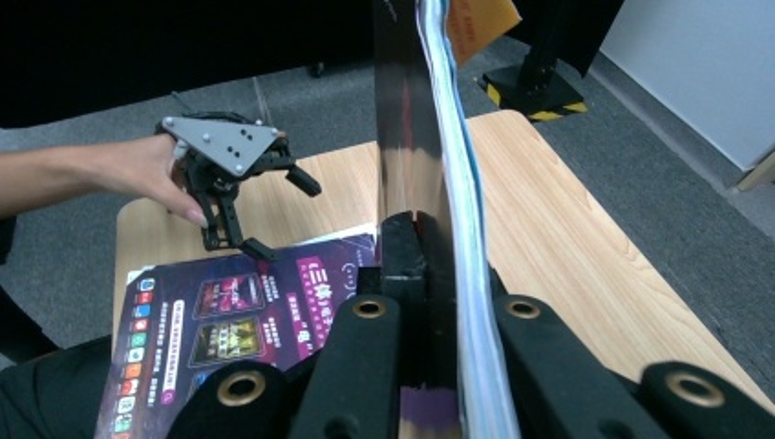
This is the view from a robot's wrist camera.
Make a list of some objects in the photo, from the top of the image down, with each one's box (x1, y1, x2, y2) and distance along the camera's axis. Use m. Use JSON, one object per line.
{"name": "black metal stand", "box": [479, 0, 587, 123], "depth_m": 1.603}
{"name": "purple printed magazine", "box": [95, 232, 375, 439], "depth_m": 0.388}

